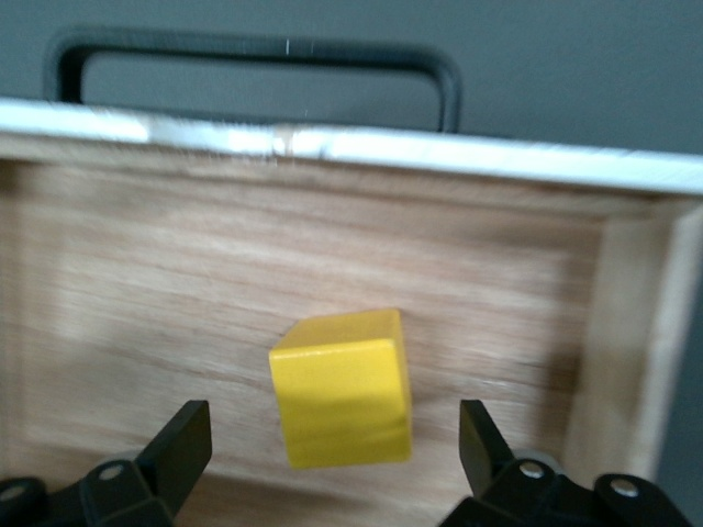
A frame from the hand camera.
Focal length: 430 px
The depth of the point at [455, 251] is 19.3 cm.
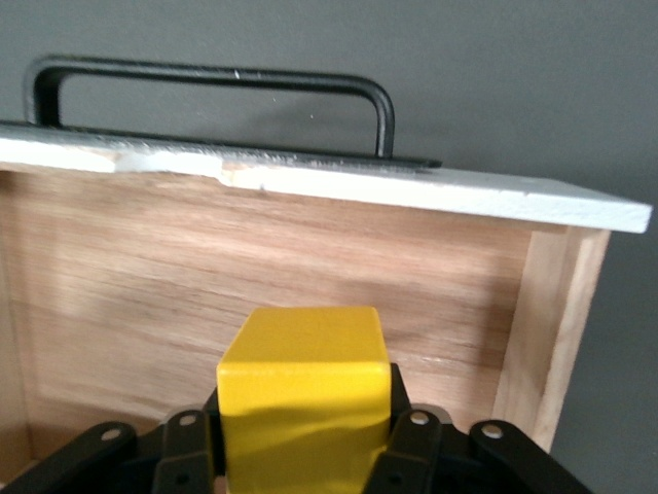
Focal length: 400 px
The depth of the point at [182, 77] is 16.5 cm.
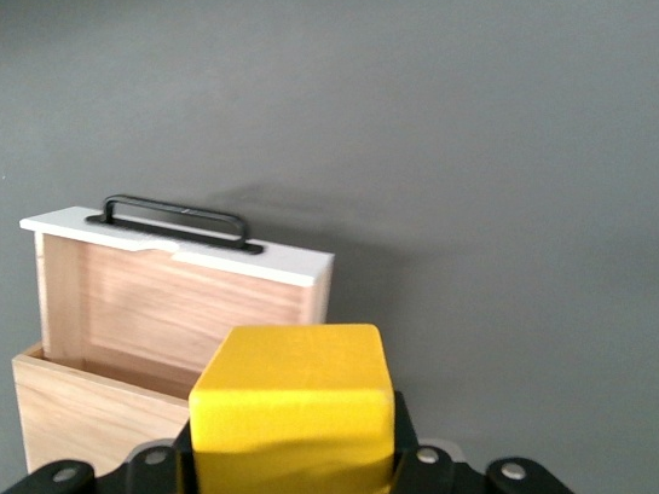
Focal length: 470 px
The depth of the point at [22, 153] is 65.8 cm.
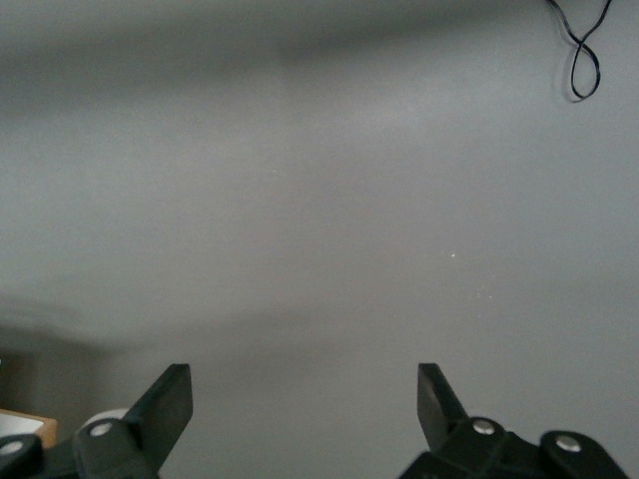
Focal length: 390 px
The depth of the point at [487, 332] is 59.1 cm.
